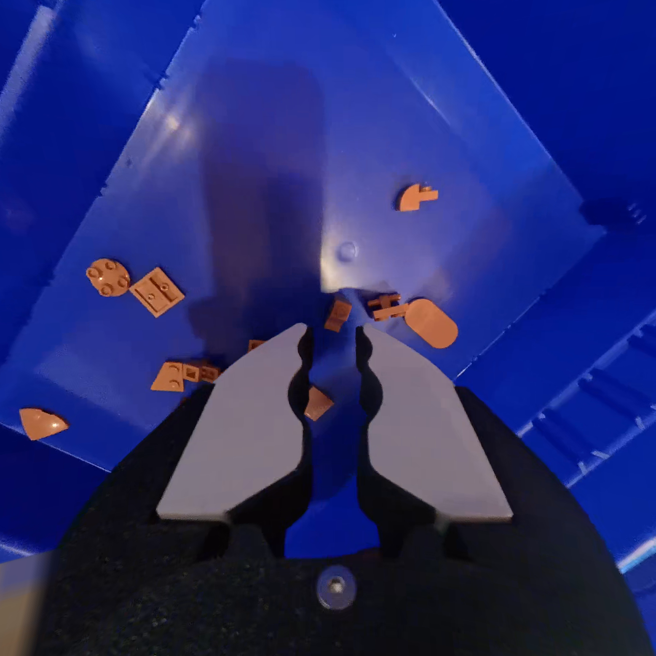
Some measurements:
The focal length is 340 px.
i need the depth for the round plate @ (x=107, y=277)
(in cm) Reply in plain English.
Answer: Measured from the camera, the round plate @ (x=107, y=277) is 14.9 cm away.
how far away is the blue bin @ (x=587, y=80) from the camera in this shot
(in cm) Reply in plain English.
Answer: Relative to the camera, the blue bin @ (x=587, y=80) sits at a depth of 11.3 cm.
For the rounded flat tile @ (x=432, y=323) and pixel (x=378, y=20), how much farther from the camera is the first? (in cm) Reply in plain English.
Answer: The depth of the rounded flat tile @ (x=432, y=323) exceeds that of pixel (x=378, y=20) by 3.6 cm.
How much further away from here is pixel (x=555, y=170) than pixel (x=201, y=555)? (in cm) Reply in plain English.
Answer: The depth offset of pixel (x=555, y=170) relative to pixel (x=201, y=555) is 9.8 cm.
Is pixel (x=122, y=153) nearer than 26 cm to the camera or not?
Answer: Yes.
For this photo, is pixel (x=41, y=196) or pixel (x=352, y=287) closer to the camera? Reply in plain English.
Answer: Of pixel (x=41, y=196) and pixel (x=352, y=287), the camera is closer to pixel (x=41, y=196).
Work out how far pixel (x=574, y=164) is from the camera's viewpoint. (in cm) Reply in plain English.
Answer: The z-distance from the camera to pixel (x=574, y=164) is 14.5 cm.
